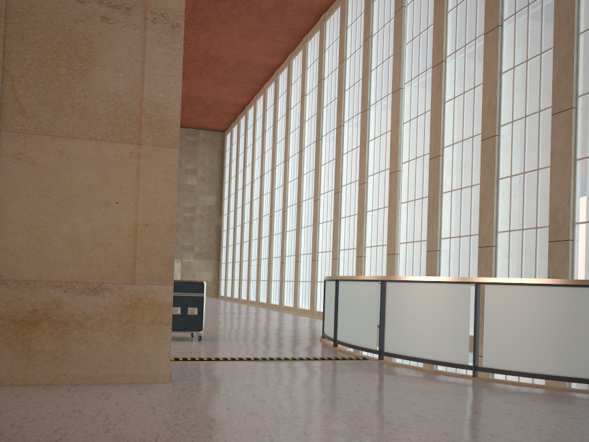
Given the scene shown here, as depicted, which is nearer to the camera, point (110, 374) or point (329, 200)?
point (110, 374)

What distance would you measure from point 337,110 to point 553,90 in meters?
16.9

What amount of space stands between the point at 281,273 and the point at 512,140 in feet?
80.7

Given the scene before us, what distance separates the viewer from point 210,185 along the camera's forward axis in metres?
64.0

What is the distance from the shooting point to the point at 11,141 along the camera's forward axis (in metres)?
8.57

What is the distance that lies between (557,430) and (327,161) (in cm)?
2829

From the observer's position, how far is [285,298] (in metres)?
40.3

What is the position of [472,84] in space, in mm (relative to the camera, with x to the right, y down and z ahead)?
(6099, -4653, 21019)

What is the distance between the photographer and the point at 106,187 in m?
8.89

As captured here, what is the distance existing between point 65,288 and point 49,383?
1.35m

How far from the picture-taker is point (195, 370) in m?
10.2

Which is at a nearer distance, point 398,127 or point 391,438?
point 391,438

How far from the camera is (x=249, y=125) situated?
54.0 metres

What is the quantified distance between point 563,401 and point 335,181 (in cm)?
2463

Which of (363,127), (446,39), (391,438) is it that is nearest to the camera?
(391,438)

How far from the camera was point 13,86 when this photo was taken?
864cm

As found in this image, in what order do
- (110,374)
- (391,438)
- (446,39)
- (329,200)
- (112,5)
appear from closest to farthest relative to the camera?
(391,438)
(110,374)
(112,5)
(446,39)
(329,200)

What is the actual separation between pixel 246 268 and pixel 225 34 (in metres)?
20.2

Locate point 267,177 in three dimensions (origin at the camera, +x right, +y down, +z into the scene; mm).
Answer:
(-2075, -3312, 46994)

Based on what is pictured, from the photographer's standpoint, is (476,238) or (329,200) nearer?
(476,238)

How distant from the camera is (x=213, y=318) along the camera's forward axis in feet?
80.0

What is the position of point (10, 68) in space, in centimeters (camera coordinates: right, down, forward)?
(-397, -212, 866)

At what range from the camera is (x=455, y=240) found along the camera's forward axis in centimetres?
2120
